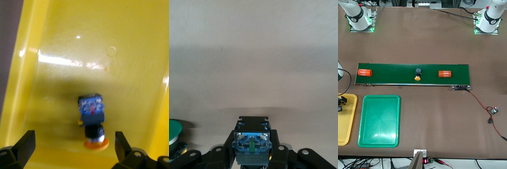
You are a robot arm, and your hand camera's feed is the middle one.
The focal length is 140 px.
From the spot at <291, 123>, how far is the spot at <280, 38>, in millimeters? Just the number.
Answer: 116
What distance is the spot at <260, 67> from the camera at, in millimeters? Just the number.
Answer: 165
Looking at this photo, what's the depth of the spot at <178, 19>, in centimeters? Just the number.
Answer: 15.2
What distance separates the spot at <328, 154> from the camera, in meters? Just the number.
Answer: 0.206
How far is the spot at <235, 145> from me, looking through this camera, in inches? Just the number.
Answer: 4.9
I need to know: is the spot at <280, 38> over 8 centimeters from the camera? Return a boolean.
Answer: True
